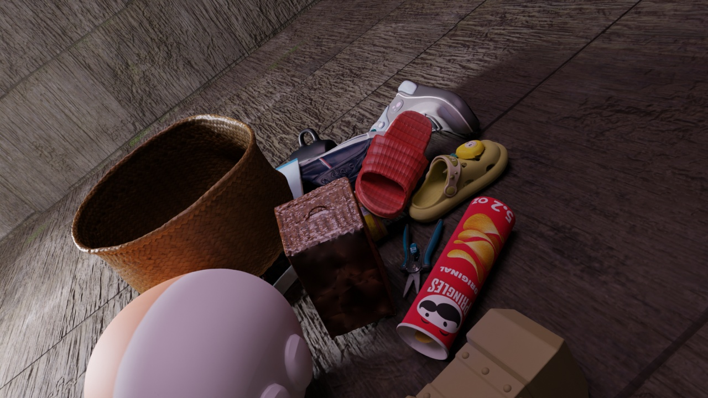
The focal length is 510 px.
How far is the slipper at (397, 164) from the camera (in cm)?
87.0
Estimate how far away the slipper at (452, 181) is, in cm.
83.5
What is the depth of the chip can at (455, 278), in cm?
66.6
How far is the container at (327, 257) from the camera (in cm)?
71.8
